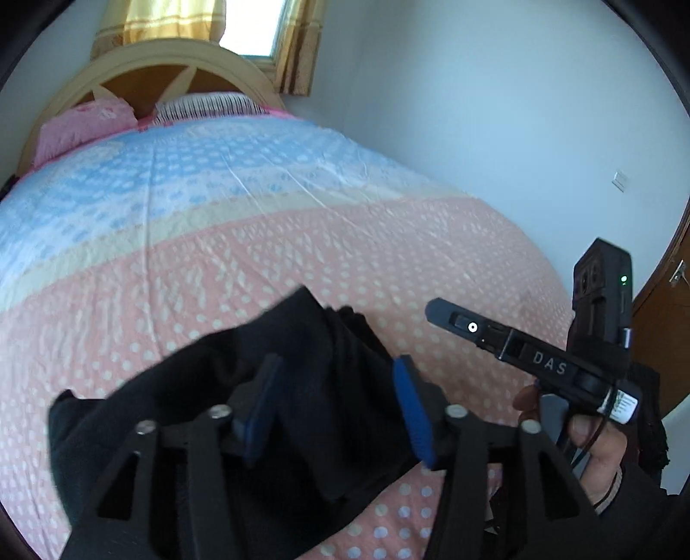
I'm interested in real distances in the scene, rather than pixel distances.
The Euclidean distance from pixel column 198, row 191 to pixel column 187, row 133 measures 58.4cm.
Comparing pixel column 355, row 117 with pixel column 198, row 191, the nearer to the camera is pixel column 198, row 191.
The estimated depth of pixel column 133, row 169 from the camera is 45.3cm.
